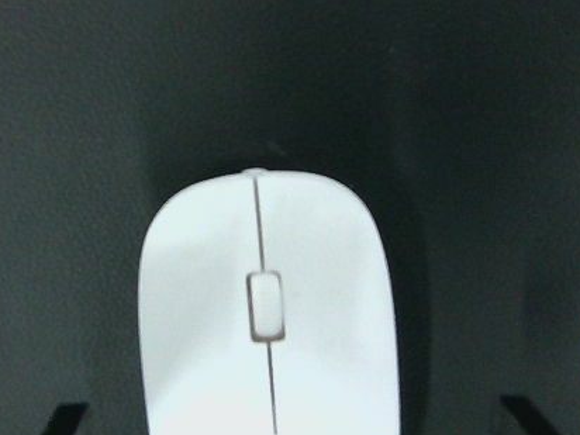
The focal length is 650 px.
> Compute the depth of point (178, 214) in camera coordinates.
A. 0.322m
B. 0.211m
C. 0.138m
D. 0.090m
C
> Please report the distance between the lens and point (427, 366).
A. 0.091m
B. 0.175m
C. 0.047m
B
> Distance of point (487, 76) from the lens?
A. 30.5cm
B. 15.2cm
B
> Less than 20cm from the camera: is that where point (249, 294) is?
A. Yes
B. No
A
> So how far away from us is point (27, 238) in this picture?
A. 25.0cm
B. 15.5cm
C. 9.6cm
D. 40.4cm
B
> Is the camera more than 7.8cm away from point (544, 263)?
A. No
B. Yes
B
